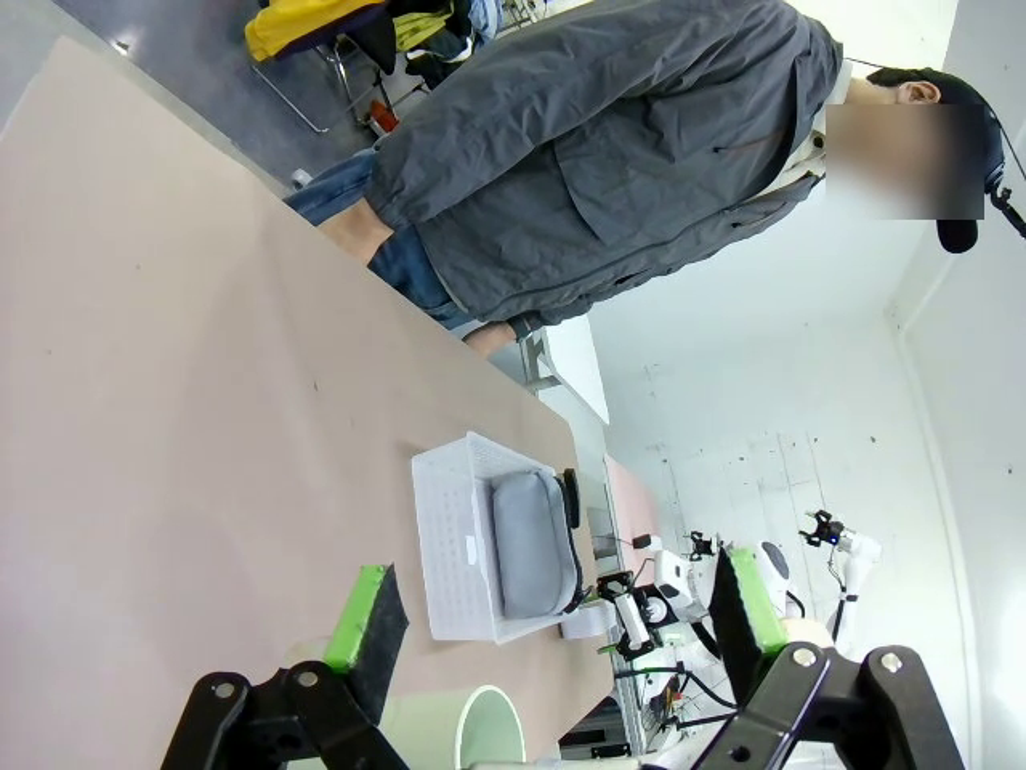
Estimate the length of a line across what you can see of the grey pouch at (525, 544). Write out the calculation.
Physical size ~ 9.6 cm
Opposite edges: (496, 546), (571, 542)
Size in the image = sqrt((571 - 496)**2 + (546 - 542)**2) = 75 px
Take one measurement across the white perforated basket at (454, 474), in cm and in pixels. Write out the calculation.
Physical size ~ 20.9 cm
Opposite edges: (479, 437), (495, 642)
Size in the image = sqrt((495 - 479)**2 + (642 - 437)**2) = 206 px
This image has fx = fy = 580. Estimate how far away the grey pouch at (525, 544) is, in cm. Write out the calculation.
Depth = focal length * physical size / size in the image = 580 * 9.6 / 75 = 74.2 cm
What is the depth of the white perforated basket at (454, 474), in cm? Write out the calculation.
Depth = focal length * physical size / size in the image = 580 * 20.9 / 206 = 58.8 cm
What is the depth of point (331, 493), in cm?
46.5
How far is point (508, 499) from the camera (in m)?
0.727
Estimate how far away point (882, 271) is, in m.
3.056
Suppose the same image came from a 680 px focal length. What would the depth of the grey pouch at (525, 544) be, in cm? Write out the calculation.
Depth = focal length * physical size / size in the image = 680 * 9.6 / 75 = 87.0 cm
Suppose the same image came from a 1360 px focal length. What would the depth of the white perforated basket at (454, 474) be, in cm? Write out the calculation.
Depth = focal length * physical size / size in the image = 1360 * 20.9 / 206 = 138.0 cm
